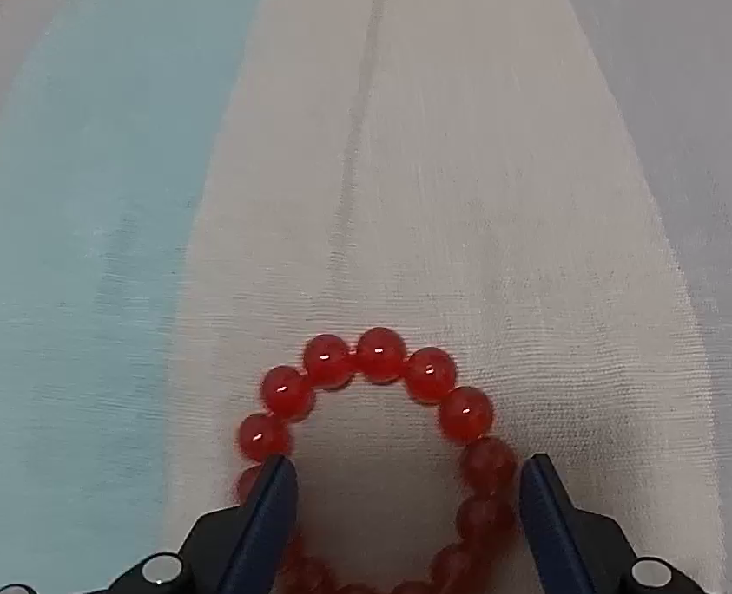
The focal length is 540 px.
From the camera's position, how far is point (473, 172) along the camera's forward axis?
0.535ft

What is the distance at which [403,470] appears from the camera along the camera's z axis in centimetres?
12.5

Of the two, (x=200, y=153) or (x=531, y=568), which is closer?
(x=531, y=568)

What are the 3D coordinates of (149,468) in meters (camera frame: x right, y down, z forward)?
(-0.060, 0.046, 0.133)

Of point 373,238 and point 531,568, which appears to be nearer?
point 531,568

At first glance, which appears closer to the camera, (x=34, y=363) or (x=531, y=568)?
(x=531, y=568)

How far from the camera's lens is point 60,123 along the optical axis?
0.207 meters

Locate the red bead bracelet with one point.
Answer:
(379, 479)

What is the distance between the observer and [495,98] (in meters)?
0.178

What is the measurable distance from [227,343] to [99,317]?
0.157 ft

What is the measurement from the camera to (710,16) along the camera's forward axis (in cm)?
20.0

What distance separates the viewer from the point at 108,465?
5.29 inches

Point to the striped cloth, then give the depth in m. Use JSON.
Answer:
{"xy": [574, 163], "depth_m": 0.161}

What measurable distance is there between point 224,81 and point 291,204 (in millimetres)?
77

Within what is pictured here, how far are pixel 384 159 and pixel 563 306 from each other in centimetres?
7.4

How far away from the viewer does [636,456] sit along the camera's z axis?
0.390 ft

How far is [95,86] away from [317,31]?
0.106 metres

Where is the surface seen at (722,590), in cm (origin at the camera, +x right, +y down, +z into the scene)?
(9.0, 7.4, 9.9)

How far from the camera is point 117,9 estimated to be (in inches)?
9.81
